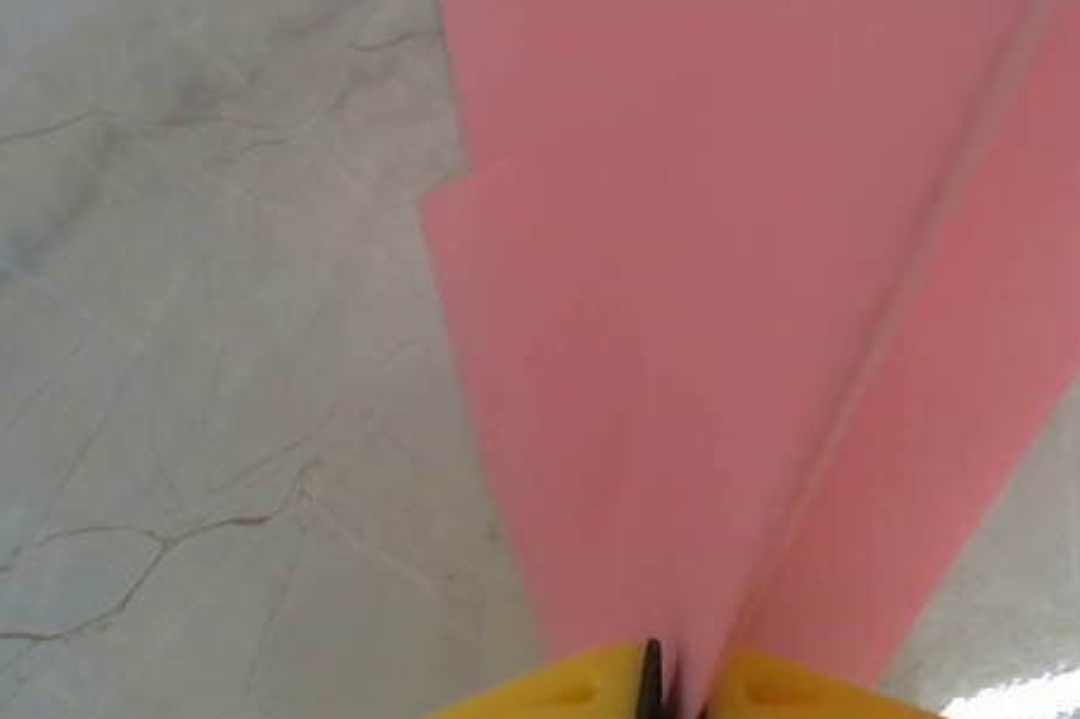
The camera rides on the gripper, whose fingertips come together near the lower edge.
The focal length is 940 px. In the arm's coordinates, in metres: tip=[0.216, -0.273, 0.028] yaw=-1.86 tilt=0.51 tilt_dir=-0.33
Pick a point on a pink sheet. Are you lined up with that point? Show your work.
Pink sheet: at (853, 70)
Where the gripper would land: (667, 656)
Gap right in the picture ≈ 0.022 m
Gap up in the picture ≈ 0.066 m
Picture right, in the arm's axes = (cos(yaw), sin(yaw)) = (cos(-1.86), sin(-1.86)) = (-0.285, -0.958)
Picture up, in the arm's axes = (-sin(yaw), cos(yaw)) = (0.958, -0.285)
Move = gap right × picture right + gap up × picture up = 0.022 × (-0.285, -0.958) + 0.066 × (0.958, -0.285) = (0.057, -0.040) m
Target = tip + move = (0.216, -0.273) + (0.057, -0.040) = (0.273, -0.313) m
Length of the move = √(0.057² + (-0.040)²) = 0.070 m
Lined up (within 0.02 m)? 0.070 ≥ 0.02, so no
